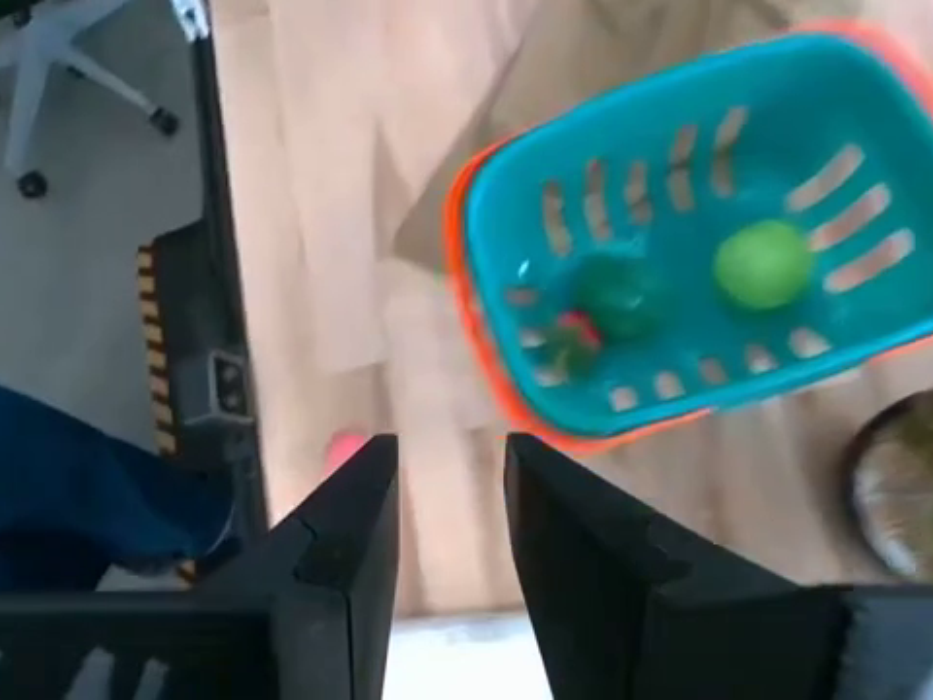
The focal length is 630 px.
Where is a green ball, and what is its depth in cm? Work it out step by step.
Location: (764, 259)
Endpoints: (745, 228), (784, 304)
Apparent size = sqrt((784 - 745)^2 + (304 - 228)^2) = 85 px
Physical size ≈ 4.6 cm
Distance from the camera = focal length * physical size / apparent size = 630 * 4.6 / 85 = 34.1 cm
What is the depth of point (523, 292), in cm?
39.4
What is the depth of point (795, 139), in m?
0.351
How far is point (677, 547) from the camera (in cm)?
6.5
